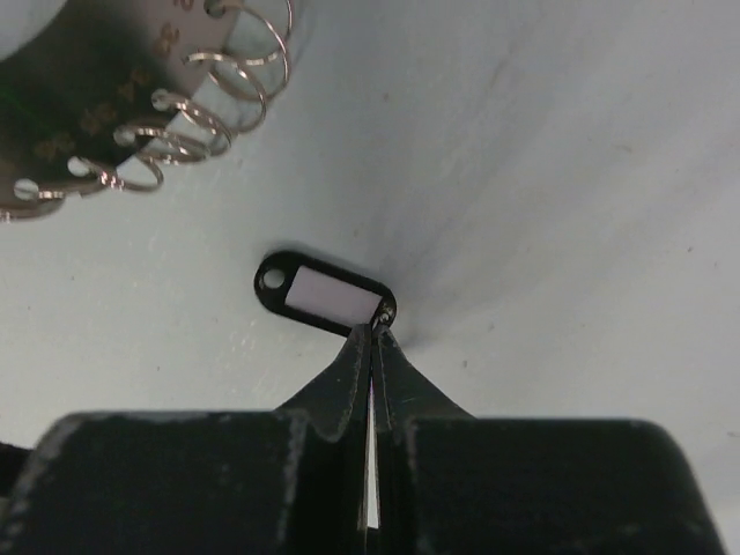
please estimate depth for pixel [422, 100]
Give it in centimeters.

12 cm.

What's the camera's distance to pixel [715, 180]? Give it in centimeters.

14 cm.

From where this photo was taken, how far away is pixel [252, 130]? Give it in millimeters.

118 mm.

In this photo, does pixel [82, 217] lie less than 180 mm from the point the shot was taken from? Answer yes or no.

Yes.

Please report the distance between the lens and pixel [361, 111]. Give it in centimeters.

12 cm.

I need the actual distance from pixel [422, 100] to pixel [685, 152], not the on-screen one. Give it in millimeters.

81 mm.

